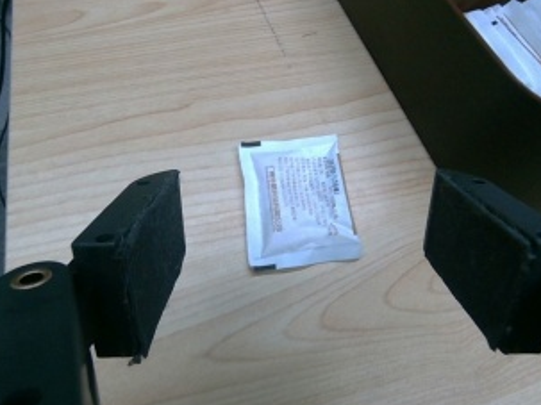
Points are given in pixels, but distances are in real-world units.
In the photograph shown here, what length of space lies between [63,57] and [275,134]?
0.430 ft

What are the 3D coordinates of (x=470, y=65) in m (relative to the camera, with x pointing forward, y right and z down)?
(0.163, 0.086, -0.059)

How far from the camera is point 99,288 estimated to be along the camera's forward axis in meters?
0.07

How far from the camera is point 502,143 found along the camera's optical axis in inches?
6.32

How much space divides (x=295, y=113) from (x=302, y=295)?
10.3 centimetres

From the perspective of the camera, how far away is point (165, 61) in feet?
0.75

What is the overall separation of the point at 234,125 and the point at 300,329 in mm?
110

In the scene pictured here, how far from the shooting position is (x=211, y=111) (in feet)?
0.69

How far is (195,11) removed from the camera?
256 millimetres

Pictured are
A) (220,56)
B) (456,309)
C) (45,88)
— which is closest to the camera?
(456,309)

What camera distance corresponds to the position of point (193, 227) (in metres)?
0.17

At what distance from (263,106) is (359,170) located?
6.4 centimetres

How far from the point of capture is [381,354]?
0.15 m

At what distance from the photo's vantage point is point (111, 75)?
220 mm

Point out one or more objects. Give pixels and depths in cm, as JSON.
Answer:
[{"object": "single white sachet", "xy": [299, 200], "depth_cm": 18.1}]

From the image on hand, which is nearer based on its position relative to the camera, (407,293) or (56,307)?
(56,307)

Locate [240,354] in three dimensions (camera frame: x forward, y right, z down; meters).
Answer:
(0.147, -0.011, 0.058)

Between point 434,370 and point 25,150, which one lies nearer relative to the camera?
point 434,370
